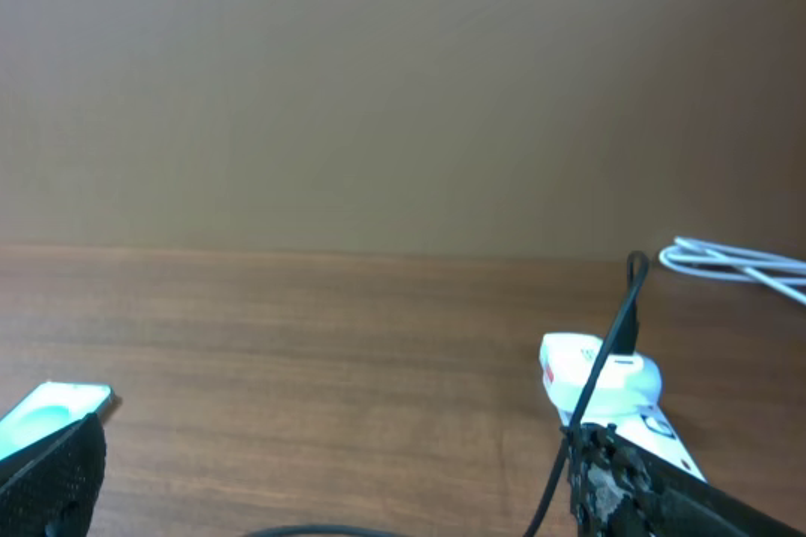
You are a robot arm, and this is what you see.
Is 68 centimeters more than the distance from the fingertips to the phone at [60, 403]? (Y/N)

Y

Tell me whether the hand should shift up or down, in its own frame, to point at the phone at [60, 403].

down

